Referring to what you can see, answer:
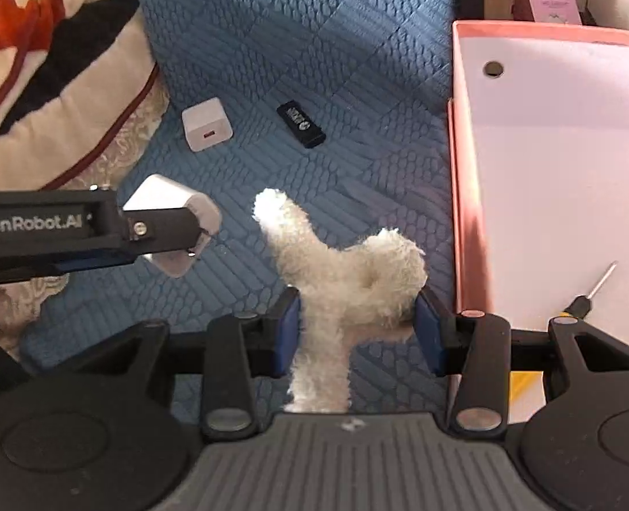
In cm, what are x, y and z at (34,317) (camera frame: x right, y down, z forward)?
(-23.9, 6.1, 31.0)

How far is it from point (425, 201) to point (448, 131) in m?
0.079

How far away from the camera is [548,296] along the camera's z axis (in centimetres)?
25.7

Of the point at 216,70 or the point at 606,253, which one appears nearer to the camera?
the point at 606,253

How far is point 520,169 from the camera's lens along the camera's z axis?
0.319 metres

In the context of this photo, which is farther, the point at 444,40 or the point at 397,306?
the point at 444,40

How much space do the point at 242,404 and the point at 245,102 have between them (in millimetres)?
415

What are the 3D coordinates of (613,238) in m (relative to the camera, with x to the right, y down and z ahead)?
(0.222, -0.006, 0.267)

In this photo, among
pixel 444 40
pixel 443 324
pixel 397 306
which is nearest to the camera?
pixel 443 324

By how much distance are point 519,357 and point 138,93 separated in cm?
43.0

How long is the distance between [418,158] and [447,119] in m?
0.055

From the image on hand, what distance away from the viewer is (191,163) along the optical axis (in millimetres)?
400

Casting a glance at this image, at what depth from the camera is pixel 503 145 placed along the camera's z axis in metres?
0.336

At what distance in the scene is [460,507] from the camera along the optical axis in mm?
44

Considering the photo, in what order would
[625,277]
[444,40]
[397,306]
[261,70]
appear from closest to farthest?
[397,306], [625,277], [444,40], [261,70]

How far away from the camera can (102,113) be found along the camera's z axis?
36.2 centimetres

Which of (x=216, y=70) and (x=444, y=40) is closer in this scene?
(x=444, y=40)

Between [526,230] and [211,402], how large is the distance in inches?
11.11

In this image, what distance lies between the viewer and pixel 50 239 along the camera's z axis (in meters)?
0.117

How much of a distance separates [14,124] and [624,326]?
19.02 inches

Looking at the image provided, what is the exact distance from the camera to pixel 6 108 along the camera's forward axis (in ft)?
0.910

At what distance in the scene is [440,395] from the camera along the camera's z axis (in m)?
0.239

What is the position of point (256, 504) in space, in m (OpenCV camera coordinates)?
(-0.008, 0.031, 0.046)
